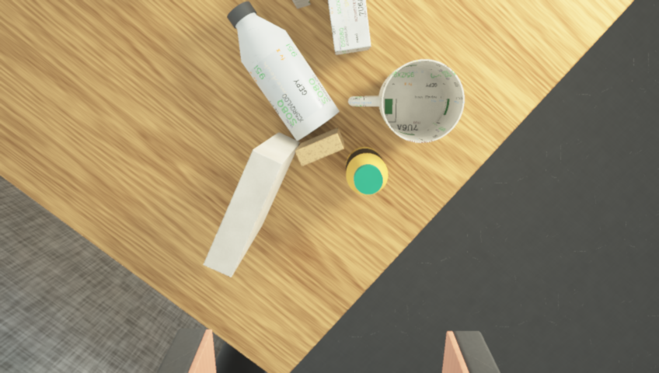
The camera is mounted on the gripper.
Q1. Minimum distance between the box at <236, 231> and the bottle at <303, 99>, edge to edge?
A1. 0.4 cm

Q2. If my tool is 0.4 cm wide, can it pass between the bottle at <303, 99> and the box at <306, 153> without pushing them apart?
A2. Yes

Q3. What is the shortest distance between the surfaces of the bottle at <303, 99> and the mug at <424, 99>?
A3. 1.5 cm

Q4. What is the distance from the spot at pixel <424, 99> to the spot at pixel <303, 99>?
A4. 14.6 cm

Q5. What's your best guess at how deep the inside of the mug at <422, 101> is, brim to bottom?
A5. 7.5 cm

